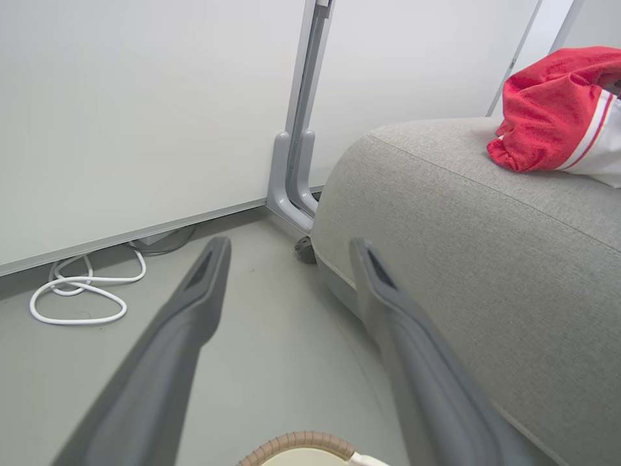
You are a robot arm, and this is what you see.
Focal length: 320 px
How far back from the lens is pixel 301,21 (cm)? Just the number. 57.0
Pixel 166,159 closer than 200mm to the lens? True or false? false
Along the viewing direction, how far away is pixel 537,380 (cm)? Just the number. 32.4
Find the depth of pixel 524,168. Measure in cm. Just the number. 34.5
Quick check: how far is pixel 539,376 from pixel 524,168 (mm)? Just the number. 218
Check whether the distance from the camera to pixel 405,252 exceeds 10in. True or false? true
